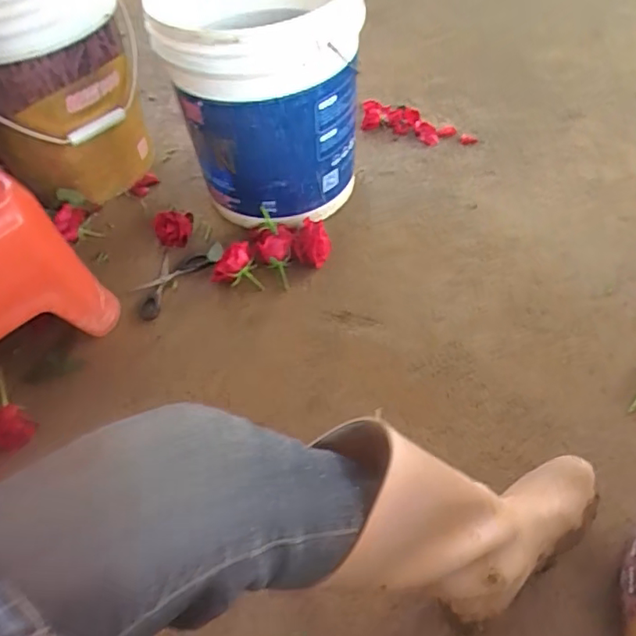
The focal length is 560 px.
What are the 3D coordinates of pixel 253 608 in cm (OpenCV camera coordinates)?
(-6.9, 31.1, 60.2)

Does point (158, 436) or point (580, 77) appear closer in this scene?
point (158, 436)

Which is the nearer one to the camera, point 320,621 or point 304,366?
point 320,621

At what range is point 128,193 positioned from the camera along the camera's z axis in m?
1.038

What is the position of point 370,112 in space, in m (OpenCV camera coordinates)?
(0.108, -0.420, 1.145)

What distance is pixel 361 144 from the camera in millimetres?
1103

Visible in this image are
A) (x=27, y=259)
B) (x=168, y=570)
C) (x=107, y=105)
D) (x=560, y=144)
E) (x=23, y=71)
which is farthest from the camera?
(x=560, y=144)

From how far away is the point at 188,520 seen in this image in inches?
11.61

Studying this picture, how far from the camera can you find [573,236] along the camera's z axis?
934 millimetres

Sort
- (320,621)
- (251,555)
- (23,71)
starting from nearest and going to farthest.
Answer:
(251,555) < (320,621) < (23,71)

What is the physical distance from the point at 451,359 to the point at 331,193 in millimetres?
356

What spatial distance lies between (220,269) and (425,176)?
46.5cm

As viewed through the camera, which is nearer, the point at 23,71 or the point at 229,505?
the point at 229,505

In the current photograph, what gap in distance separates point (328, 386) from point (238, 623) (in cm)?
30.9

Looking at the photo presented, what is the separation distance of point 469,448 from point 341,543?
1.215ft

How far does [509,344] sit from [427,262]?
191mm

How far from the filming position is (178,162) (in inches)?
43.83

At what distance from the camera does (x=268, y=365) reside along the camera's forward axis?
0.813 meters

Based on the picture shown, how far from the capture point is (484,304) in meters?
0.841

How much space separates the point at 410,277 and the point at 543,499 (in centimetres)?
39.8

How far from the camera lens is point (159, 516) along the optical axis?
290mm

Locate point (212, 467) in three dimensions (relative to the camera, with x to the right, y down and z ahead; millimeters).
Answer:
(-57, 81, 304)

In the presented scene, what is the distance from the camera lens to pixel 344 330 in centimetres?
82.5
